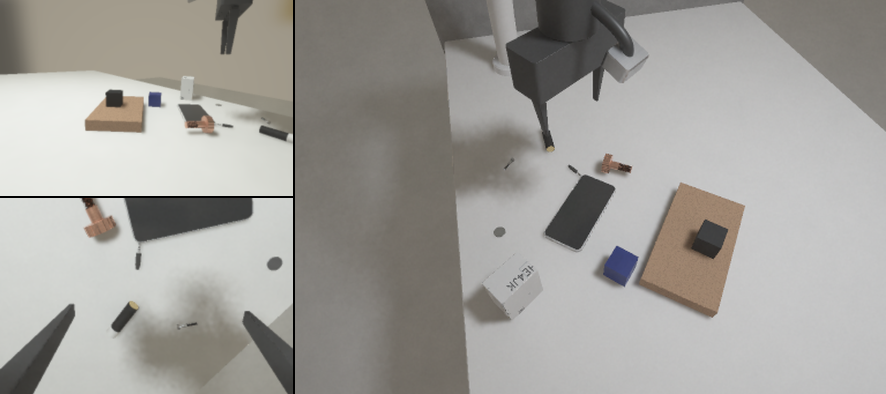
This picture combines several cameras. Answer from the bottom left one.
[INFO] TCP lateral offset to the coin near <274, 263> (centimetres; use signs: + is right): +17.0
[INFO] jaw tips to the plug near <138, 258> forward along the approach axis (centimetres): 16.4
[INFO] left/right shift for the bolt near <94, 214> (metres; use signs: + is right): -0.072
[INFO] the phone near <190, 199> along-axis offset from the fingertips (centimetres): 16.1
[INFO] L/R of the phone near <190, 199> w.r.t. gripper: right
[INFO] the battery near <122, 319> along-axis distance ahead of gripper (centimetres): 15.5
